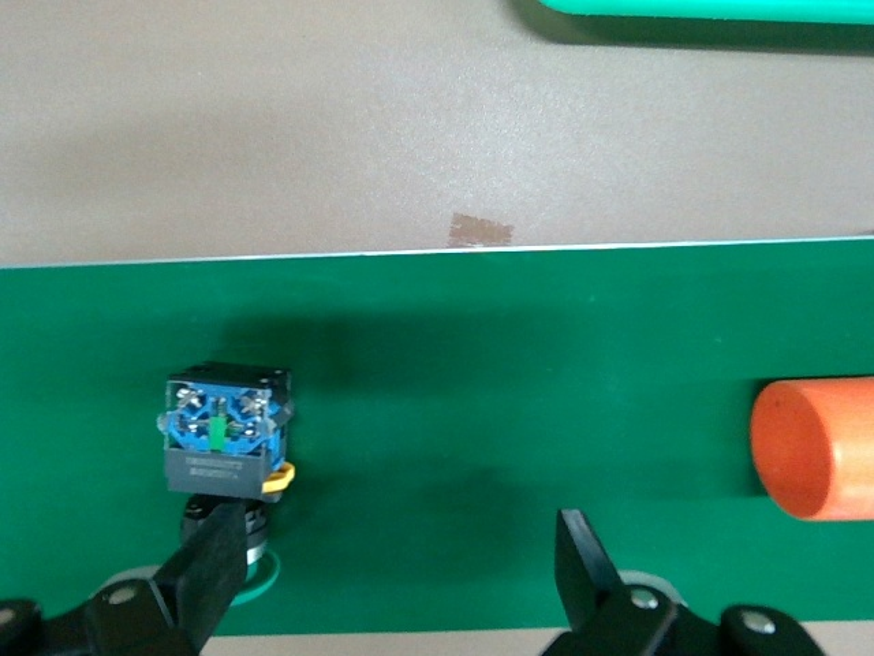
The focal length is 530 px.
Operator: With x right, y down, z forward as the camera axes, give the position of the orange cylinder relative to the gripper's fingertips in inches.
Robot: [5.1, -1.1, 0.1]
